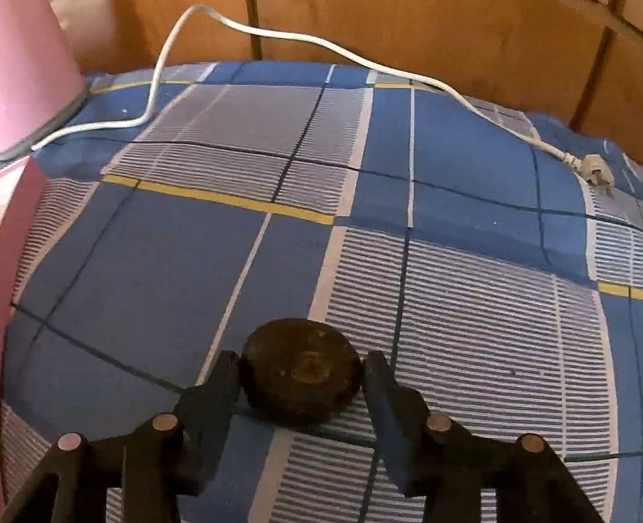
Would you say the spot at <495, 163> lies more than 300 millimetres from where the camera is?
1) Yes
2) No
2)
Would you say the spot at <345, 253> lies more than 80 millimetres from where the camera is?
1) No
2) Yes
2)
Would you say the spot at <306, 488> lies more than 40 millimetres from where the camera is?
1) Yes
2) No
1)
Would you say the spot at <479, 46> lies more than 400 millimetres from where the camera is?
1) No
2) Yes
1)
